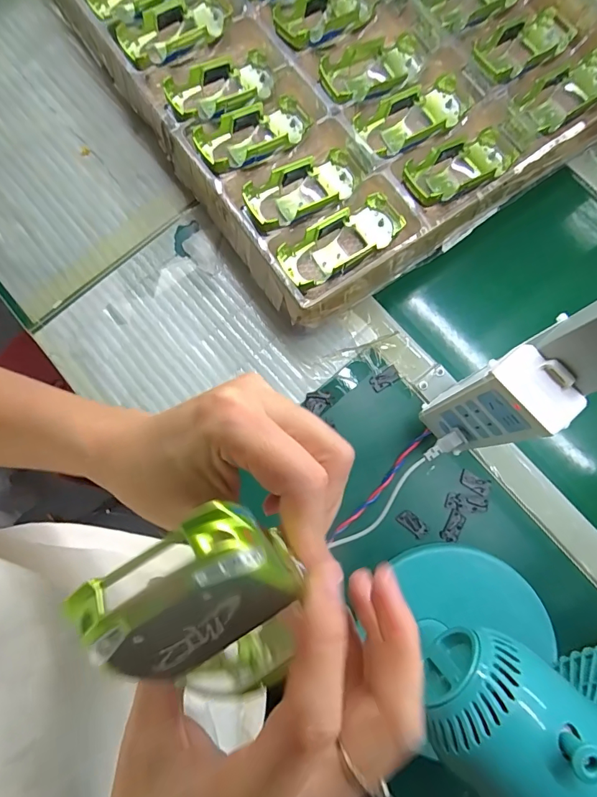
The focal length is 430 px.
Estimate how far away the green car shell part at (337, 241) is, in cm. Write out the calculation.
Edge pixels: (285, 273), (395, 210)
Actual size ~ 13.3 cm
Apparent size = sqrt((395 - 285)**2 + (273 - 210)**2) = 127 px
Distance from the camera = focal length * actual size / apparent size = 430 * 13.3 / 127 = 45.0 cm
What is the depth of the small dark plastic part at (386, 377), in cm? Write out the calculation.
Edge pixels: (372, 388), (397, 371)
Actual size ~ 3.5 cm
Apparent size = sqrt((397 - 372)**2 + (388 - 371)**2) = 30 px
Distance from the camera = focal length * actual size / apparent size = 430 * 3.5 / 30 = 50.2 cm
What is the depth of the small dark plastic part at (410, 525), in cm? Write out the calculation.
Edge pixels: (399, 513), (425, 535)
Actual size ~ 3.7 cm
Apparent size = sqrt((425 - 399)**2 + (535 - 513)**2) = 34 px
Distance from the camera = focal length * actual size / apparent size = 430 * 3.7 / 34 = 46.8 cm
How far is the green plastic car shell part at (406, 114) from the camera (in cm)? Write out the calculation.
Edge pixels: (357, 134), (458, 85)
Actual size ~ 12.4 cm
Apparent size = sqrt((458 - 357)**2 + (134 - 85)**2) = 112 px
Distance from the camera = focal length * actual size / apparent size = 430 * 12.4 / 112 = 47.6 cm
